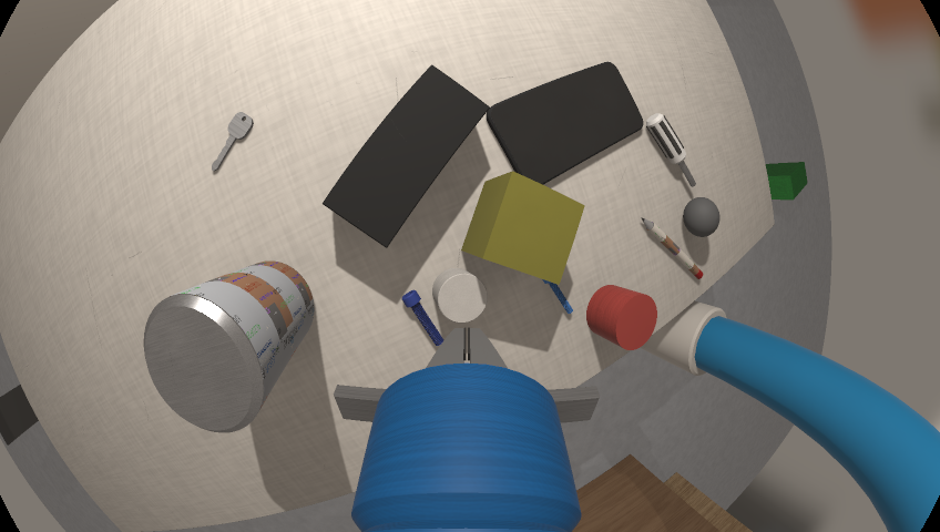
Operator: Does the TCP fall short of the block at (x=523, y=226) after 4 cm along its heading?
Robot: Yes.
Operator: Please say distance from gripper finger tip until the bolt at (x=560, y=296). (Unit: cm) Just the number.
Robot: 13.5
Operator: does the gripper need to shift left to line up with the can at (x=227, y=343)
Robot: Yes.
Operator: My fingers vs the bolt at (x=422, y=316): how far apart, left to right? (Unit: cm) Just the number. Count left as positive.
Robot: +3.3
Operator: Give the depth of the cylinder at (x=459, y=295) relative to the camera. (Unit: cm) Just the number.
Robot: 21.9
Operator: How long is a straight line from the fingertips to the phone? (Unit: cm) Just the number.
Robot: 19.3
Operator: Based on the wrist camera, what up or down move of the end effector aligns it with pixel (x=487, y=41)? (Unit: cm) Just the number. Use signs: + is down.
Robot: -16.2
